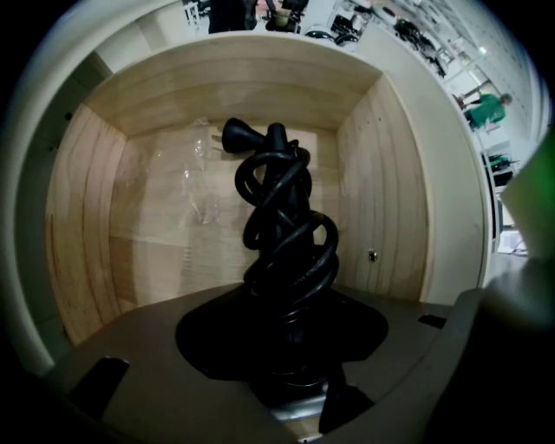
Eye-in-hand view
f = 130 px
Estimate the true distance between pixel (x=280, y=185) and pixel (x=315, y=119). (Unit: m) Digits only. 0.081
Distance of pixel (x=221, y=236) from the lens in m? Digits only. 0.100
How far from the camera would you say pixel (x=315, y=119) is in m? Digits only. 0.098
Where along the depth axis is pixel (x=320, y=108), counting from the camera in m? Digits only. 0.086
What's the straight distance from pixel (x=339, y=165) over to pixel (x=320, y=108) in m? Digits only. 0.052
So how far away from us is pixel (x=280, y=185) in this picture in m? Digits only. 0.073
How far is pixel (x=340, y=107) away from pixel (x=221, y=236) in m? Digits only. 0.143
Between pixel (x=340, y=107) and pixel (x=339, y=165), which is nearer the lens? pixel (x=340, y=107)
